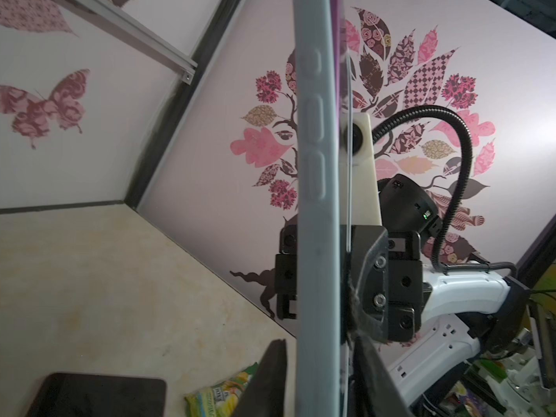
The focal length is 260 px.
1. hmm, the phone... left of my hand or right?
left
2. Along the gripper's own up/down axis, how far is the phone from the gripper's pointing line in inches?
11 down
3. Forward gap along the tool axis between gripper tips and the phone in inches? Leave out the unit.
5
